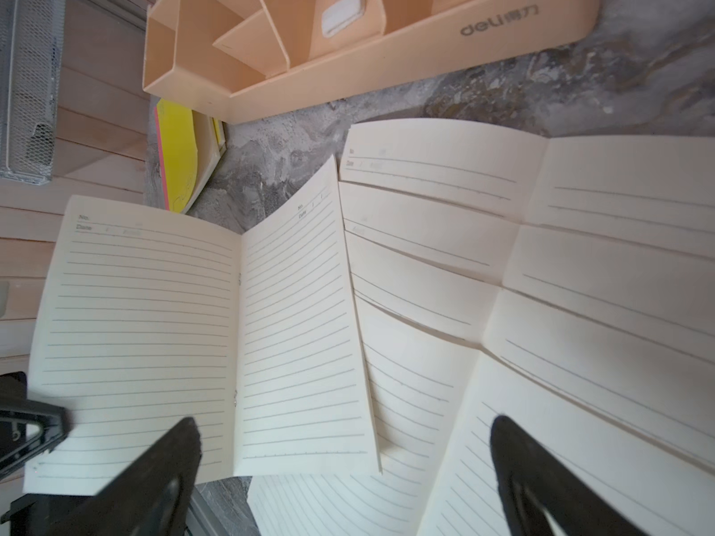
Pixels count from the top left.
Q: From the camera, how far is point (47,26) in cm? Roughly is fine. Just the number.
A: 45
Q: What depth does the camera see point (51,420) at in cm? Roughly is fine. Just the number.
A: 18
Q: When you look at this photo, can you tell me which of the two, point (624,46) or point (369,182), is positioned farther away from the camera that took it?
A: point (369,182)
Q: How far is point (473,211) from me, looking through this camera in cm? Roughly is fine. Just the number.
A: 17
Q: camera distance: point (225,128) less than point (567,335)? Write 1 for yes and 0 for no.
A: 0
